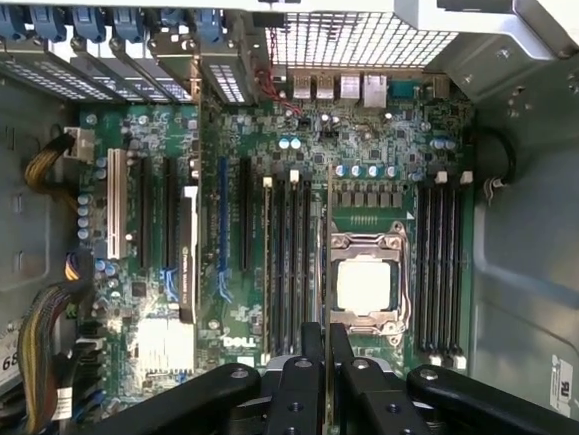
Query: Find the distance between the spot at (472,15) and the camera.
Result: ~0.183 metres
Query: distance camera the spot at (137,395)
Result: ~0.325 metres
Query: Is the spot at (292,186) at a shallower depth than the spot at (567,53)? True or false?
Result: false
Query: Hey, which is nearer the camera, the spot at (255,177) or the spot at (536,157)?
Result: the spot at (536,157)
